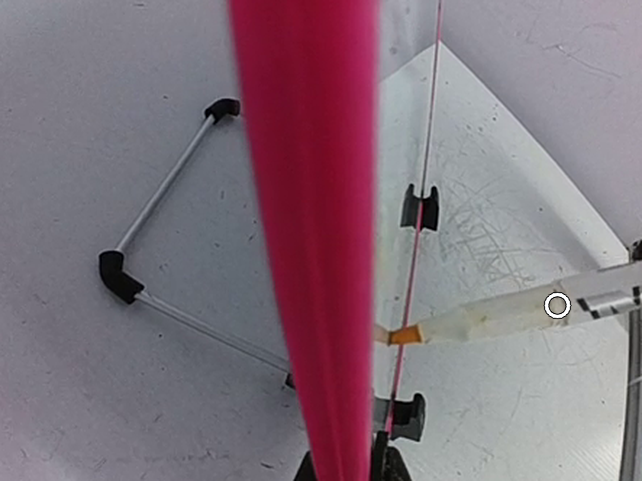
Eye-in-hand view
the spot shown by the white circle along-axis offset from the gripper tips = 0.6 in
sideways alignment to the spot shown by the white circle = right: 1.6 in
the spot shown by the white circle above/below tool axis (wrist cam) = up: 1.2 in
